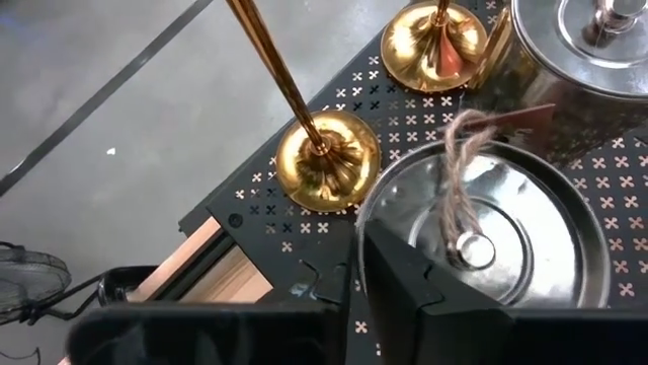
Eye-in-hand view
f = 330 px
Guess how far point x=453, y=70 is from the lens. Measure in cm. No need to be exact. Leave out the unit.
20
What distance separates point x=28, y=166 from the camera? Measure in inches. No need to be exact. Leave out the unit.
59
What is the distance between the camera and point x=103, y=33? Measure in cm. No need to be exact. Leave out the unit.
161
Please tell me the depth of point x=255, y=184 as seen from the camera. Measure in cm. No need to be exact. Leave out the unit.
21
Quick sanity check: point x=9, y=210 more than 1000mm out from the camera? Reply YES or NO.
YES
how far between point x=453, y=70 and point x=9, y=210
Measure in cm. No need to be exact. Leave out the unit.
197
